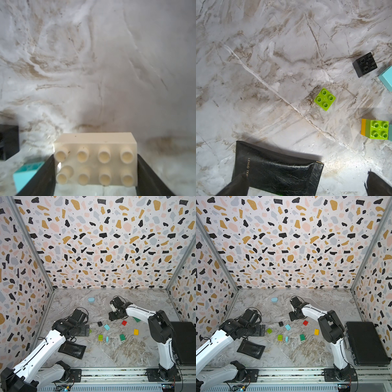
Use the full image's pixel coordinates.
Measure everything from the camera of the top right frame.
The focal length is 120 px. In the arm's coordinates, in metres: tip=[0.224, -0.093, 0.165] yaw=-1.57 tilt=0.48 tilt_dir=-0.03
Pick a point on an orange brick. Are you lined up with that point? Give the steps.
Orange brick: pixel (363, 127)
Where the gripper would land: (305, 137)
Error right in the picture ≈ 0.115 m
Error up in the picture ≈ 0.020 m
Picture right, in the arm's axes = (cos(yaw), sin(yaw)) = (cos(-1.57), sin(-1.57)) = (0.001, -1.000)
Picture up, in the arm's axes = (-sin(yaw), cos(yaw)) = (1.000, 0.001)
Move = error right × picture right + error up × picture up = 0.115 × (0.001, -1.000) + 0.020 × (1.000, 0.001) = (0.020, -0.115) m
Goal = tip + move = (0.224, -0.093) + (0.020, -0.115) = (0.244, -0.208) m
Distance to move = √(0.020² + (-0.115)²) = 0.117 m
Lined up (within 0.02 m)? 0.117 ≥ 0.02, so no
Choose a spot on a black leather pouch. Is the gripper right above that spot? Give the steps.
Black leather pouch: pixel (278, 177)
Where the gripper would land: (305, 137)
Error right in the picture ≈ -0.055 m
Error up in the picture ≈ -0.070 m
Picture right, in the arm's axes = (cos(yaw), sin(yaw)) = (cos(-1.57), sin(-1.57)) = (0.001, -1.000)
Picture up, in the arm's axes = (-sin(yaw), cos(yaw)) = (1.000, 0.001)
Move = error right × picture right + error up × picture up = -0.055 × (0.001, -1.000) + (-0.070) × (1.000, 0.001) = (-0.070, 0.055) m
Goal = tip + move = (0.224, -0.093) + (-0.070, 0.055) = (0.154, -0.038) m
Distance to move = √((-0.070)² + 0.055²) = 0.089 m
Lined up (within 0.02 m)? 0.089 ≥ 0.02, so no
